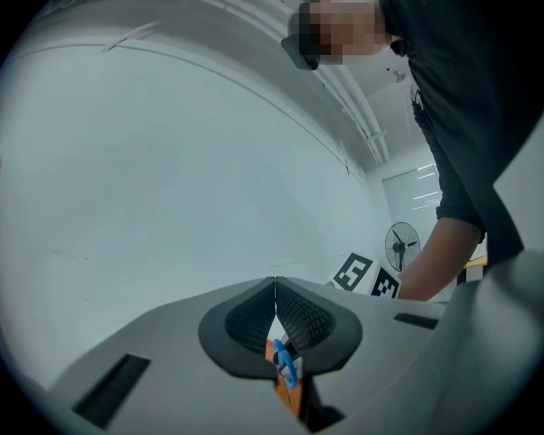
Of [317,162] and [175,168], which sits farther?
[317,162]

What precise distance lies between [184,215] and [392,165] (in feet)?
10.507

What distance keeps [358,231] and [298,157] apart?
1084 mm

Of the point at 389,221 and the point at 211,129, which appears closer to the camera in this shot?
the point at 211,129

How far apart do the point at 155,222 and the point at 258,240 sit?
14.82 inches

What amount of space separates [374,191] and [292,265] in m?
2.543

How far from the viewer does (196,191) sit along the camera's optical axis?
1.415ft

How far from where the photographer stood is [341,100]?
1109mm

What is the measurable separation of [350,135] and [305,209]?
2633mm

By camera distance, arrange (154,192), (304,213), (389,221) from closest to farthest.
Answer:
(154,192) → (304,213) → (389,221)

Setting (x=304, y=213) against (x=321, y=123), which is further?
(x=321, y=123)

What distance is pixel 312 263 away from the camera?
2.429 feet

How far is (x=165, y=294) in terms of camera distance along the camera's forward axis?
30.7 cm

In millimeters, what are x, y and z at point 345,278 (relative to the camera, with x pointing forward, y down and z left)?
(159, 83, -99)

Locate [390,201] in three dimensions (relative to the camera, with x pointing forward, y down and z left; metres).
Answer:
(1.978, -0.279, -2.178)

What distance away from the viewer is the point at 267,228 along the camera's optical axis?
0.592m

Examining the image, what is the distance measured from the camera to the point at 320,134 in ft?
4.010

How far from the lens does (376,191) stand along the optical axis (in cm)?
215.1

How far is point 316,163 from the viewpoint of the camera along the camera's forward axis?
1003 mm

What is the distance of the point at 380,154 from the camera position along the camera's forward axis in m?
1.926

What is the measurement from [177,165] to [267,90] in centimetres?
99.7

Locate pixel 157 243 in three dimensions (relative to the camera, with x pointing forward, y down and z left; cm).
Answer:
(32.7, 7.9, 34.0)

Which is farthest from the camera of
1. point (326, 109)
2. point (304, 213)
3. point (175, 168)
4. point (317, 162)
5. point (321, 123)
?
point (326, 109)
